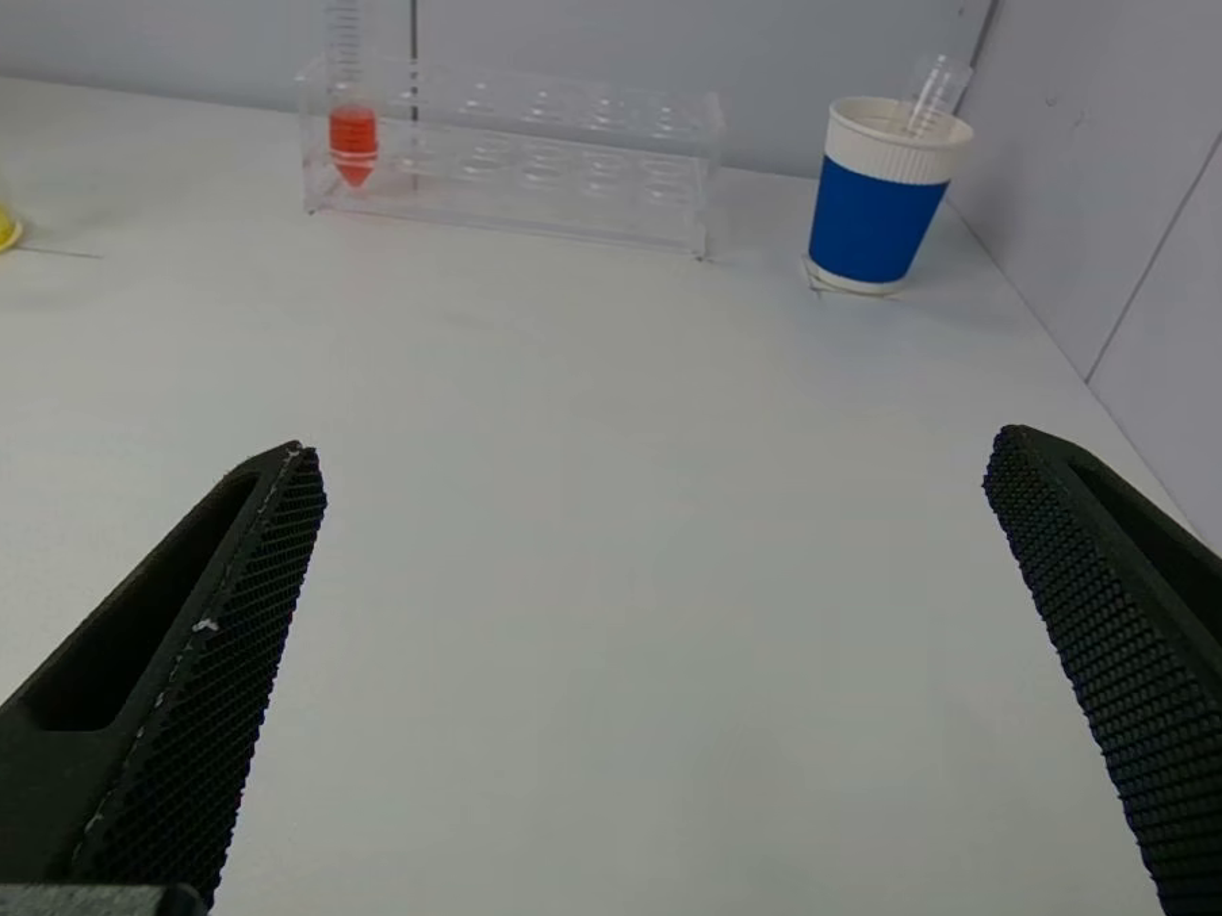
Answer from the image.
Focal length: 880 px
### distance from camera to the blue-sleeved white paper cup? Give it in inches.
17.8

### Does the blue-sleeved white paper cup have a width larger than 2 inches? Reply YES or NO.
YES

